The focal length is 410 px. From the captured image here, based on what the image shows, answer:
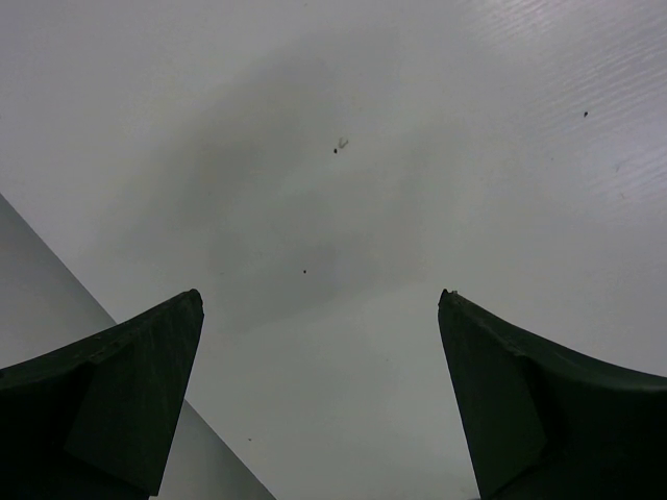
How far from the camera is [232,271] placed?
0.307 metres

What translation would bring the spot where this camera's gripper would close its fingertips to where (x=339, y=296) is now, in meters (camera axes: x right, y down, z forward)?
(0.008, 0.015, 0.149)

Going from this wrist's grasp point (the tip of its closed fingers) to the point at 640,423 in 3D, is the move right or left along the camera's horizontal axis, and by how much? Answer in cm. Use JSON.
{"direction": "right", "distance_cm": 4.5}

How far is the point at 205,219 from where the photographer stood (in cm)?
29.0

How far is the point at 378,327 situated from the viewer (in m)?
0.305

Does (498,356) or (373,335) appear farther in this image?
(373,335)

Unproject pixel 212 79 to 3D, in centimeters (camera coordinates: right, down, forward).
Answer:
(-7.6, -10.3, 24.5)

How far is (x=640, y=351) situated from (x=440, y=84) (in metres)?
0.223

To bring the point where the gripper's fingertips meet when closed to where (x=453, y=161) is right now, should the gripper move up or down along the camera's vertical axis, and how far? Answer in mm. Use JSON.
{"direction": "up", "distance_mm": 71}

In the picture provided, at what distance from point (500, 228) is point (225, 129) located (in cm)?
18.3

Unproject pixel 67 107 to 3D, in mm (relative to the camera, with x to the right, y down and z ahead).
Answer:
(-181, -96, 271)

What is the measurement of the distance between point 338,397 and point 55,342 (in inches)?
10.29

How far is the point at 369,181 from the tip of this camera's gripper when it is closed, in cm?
12.5

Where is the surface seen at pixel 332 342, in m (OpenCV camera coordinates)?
(-0.004, 0.072, 0.320)

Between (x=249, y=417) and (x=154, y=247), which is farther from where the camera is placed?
(x=249, y=417)

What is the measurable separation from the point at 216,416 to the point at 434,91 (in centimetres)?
34.3

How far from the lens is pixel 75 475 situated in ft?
0.257

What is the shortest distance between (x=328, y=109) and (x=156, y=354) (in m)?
0.175

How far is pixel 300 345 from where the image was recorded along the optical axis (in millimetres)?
328

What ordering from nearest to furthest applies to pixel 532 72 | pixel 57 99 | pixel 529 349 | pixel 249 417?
pixel 529 349 → pixel 532 72 → pixel 57 99 → pixel 249 417

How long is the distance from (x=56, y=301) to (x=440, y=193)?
1.163 ft

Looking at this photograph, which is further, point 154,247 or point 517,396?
point 154,247

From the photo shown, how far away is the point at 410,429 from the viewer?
1.141 feet

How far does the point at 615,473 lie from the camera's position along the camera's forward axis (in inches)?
2.37

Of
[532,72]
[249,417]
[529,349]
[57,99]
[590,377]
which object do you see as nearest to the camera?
[590,377]

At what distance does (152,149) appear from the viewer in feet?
0.896

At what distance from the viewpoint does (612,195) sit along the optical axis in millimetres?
231
